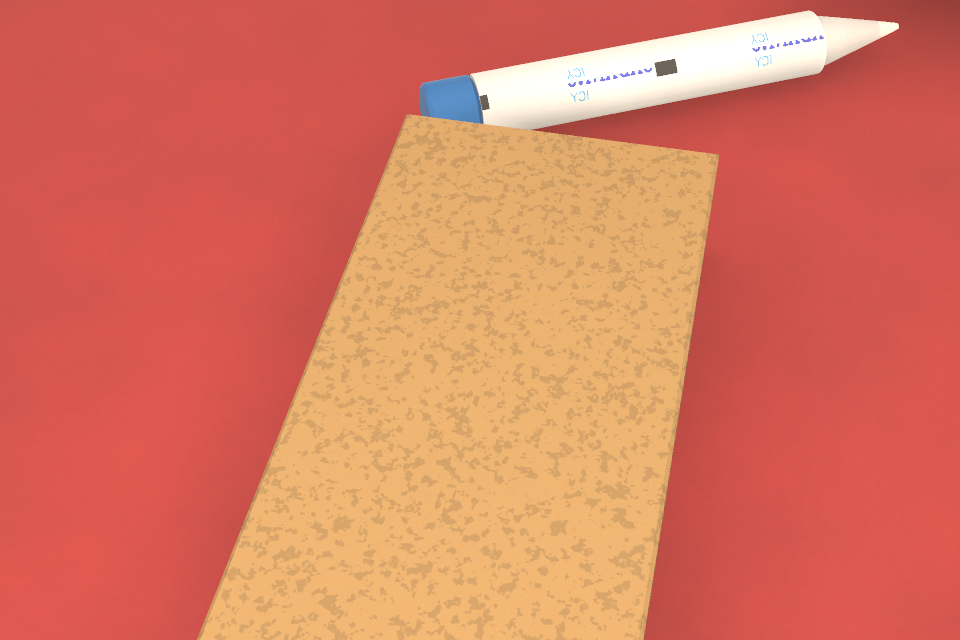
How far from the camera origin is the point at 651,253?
0.914 ft

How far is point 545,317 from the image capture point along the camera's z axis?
0.267 meters

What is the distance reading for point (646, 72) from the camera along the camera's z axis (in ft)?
1.130

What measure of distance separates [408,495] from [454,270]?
5.6cm

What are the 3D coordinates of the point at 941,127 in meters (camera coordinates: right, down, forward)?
(0.122, -0.051, 0.350)

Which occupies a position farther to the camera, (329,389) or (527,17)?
(527,17)

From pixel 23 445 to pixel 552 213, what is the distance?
125 millimetres

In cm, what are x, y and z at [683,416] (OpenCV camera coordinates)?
(4.4, 2.1, 28.9)

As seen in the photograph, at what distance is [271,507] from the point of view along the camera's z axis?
0.239 m

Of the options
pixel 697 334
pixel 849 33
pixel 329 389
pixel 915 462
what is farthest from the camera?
pixel 849 33

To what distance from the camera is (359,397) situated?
0.836 feet

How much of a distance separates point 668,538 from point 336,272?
105 millimetres

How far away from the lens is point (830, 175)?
33.8 centimetres

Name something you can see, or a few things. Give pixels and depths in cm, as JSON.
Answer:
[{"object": "marker", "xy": [649, 72], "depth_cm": 34.5}]

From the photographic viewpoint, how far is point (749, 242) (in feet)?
1.060

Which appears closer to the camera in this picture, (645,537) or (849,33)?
(645,537)

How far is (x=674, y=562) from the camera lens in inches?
10.42

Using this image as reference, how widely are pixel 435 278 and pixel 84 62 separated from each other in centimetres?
15.8
